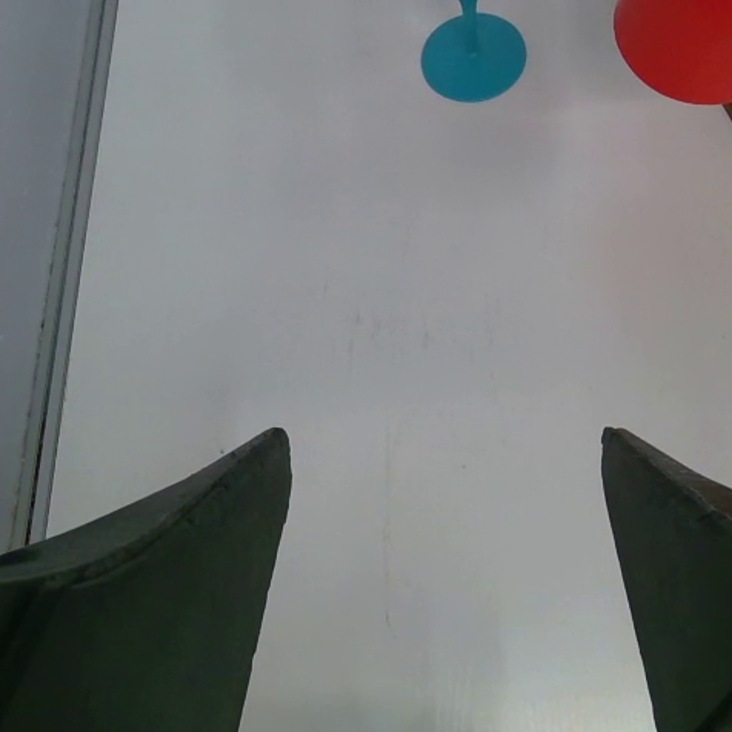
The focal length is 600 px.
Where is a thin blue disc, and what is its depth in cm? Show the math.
Location: (465, 76)
Opposite edges: (422, 58), (525, 58)
Apparent size = 525 - 422 = 103 px
Physical size ≈ 7.3 cm
Depth = focal length × physical size / apparent size = 600 × 7.3 / 103 = 42.5 cm
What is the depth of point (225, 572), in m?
0.105
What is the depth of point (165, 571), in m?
0.084
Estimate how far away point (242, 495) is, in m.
0.114
